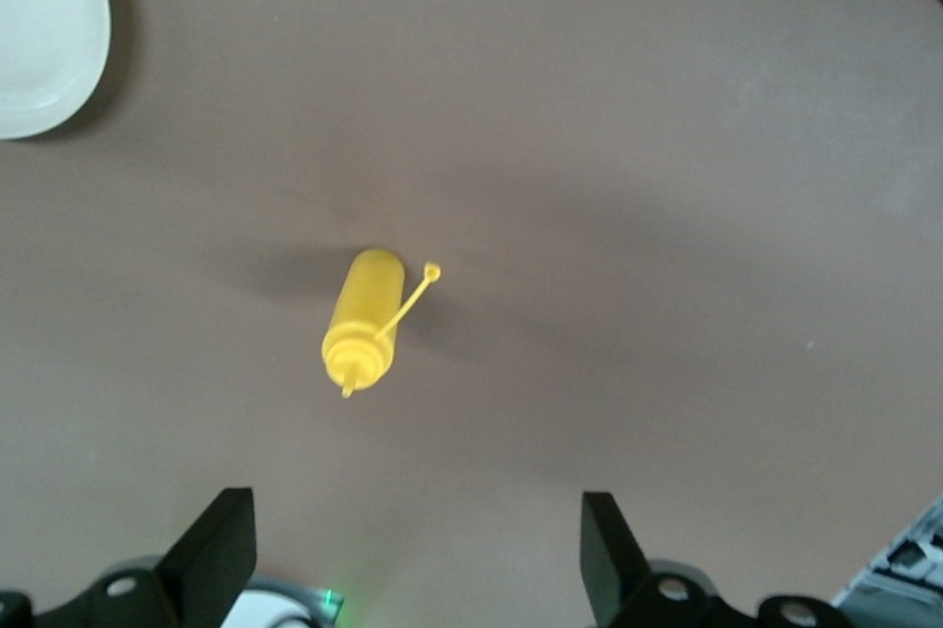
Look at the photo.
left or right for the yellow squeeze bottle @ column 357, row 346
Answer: left
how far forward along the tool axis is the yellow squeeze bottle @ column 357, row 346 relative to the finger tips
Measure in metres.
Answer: 0.218 m
